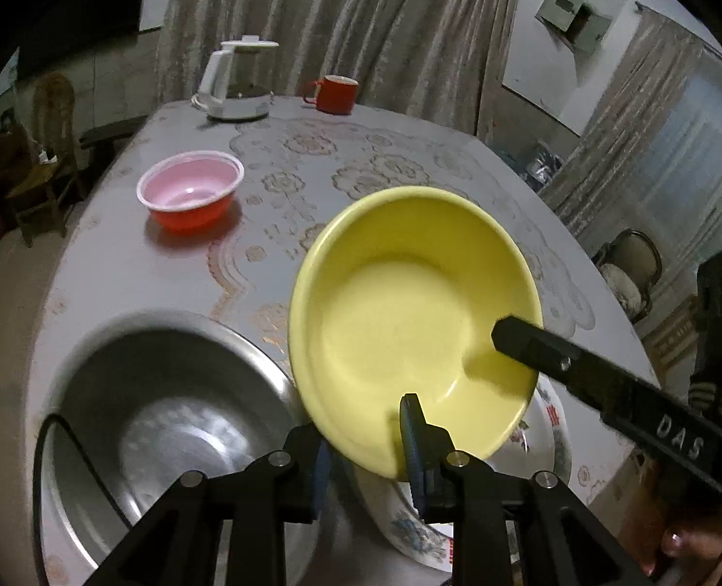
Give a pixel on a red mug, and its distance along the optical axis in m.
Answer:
(334, 93), 0.566 m

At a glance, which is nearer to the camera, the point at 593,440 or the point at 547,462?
the point at 547,462

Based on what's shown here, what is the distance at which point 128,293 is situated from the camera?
0.686 ft

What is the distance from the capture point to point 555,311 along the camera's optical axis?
370 mm

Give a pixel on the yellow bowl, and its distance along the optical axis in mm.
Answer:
(413,324), 141 mm

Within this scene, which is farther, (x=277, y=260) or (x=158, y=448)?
(x=277, y=260)

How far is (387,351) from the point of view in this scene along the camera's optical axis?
0.134m

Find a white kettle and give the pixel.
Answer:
(236, 79)

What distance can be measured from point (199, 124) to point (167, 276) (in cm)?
40.5

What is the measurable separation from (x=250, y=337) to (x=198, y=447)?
95mm

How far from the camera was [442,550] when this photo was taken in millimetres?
123

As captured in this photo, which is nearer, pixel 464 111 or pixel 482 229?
pixel 482 229

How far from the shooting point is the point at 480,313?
0.479ft

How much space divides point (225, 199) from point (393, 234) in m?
0.203

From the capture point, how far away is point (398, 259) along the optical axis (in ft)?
0.462

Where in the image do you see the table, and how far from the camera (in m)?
[395,146], 0.555 m

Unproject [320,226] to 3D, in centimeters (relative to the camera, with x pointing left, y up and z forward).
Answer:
(4.6, 7.6, 32.7)

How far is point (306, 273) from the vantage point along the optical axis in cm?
9.5

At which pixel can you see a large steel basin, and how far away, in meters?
(168, 411), 0.163 meters

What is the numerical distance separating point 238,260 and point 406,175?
335 mm

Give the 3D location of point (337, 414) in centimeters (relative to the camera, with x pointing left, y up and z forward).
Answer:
(0.9, -4.4, 10.2)

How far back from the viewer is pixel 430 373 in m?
0.140

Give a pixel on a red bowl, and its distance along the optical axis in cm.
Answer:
[190,192], 29.7 cm
